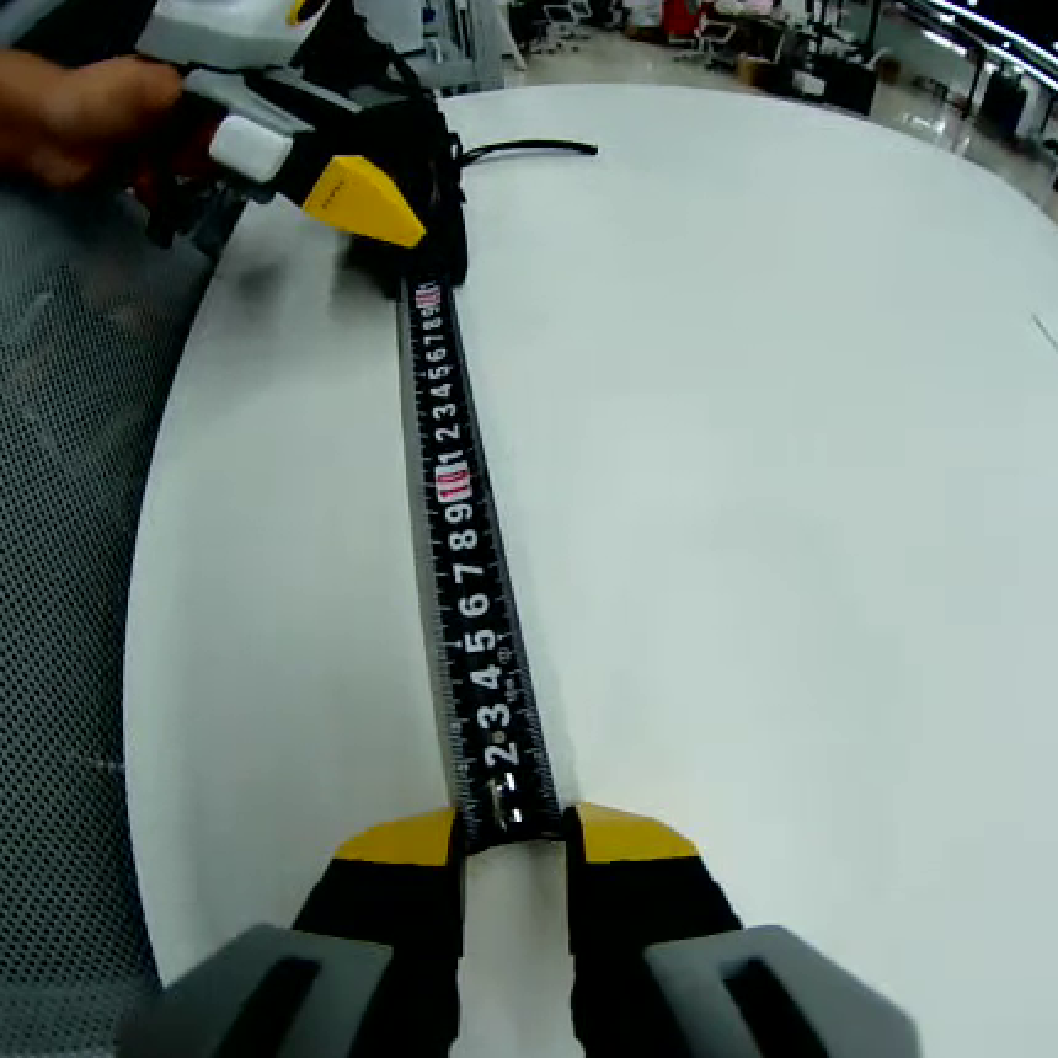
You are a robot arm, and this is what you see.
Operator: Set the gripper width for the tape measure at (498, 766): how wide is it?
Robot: Approximately 24 mm.
